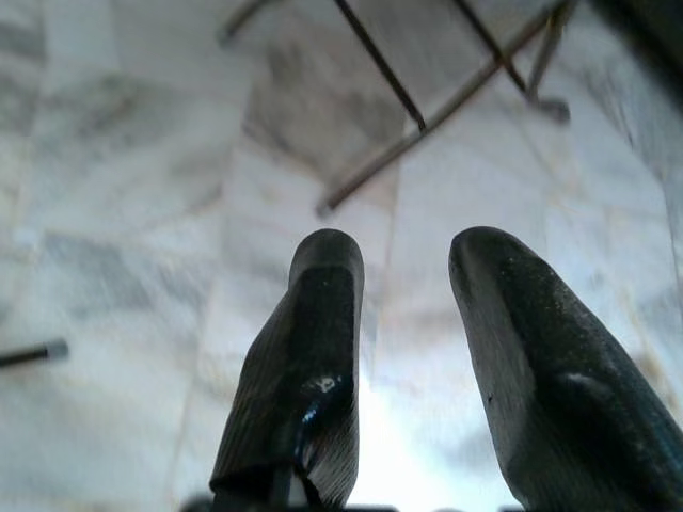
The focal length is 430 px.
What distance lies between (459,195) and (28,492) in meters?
0.824

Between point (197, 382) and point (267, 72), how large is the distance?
1.976ft

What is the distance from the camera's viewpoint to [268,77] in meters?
0.866

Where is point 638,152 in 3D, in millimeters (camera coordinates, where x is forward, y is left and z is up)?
(1093, -754, 252)

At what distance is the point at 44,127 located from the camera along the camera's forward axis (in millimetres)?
747

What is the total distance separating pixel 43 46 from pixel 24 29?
0.048m

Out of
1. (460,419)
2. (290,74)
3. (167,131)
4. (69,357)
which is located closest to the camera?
(69,357)

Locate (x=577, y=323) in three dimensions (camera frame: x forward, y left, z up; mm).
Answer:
(62, -34, -10)

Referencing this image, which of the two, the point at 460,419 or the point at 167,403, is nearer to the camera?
the point at 167,403

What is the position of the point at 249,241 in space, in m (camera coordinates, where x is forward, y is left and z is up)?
(0.736, 0.154, 0.017)

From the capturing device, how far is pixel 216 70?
848mm

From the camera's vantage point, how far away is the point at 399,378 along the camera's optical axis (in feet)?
2.352

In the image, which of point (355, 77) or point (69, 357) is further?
point (355, 77)

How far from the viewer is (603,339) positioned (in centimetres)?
6.1

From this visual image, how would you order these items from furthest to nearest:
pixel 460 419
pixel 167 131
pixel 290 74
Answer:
1. pixel 290 74
2. pixel 167 131
3. pixel 460 419

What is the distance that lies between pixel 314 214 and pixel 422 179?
9.47 inches

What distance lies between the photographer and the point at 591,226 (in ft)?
3.129

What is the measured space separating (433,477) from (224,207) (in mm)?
555

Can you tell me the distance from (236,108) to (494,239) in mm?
822

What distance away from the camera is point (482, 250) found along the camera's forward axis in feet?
0.282

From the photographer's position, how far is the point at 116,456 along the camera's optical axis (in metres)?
0.580

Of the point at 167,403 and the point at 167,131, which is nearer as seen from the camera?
the point at 167,403

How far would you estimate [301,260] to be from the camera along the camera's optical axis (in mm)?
87
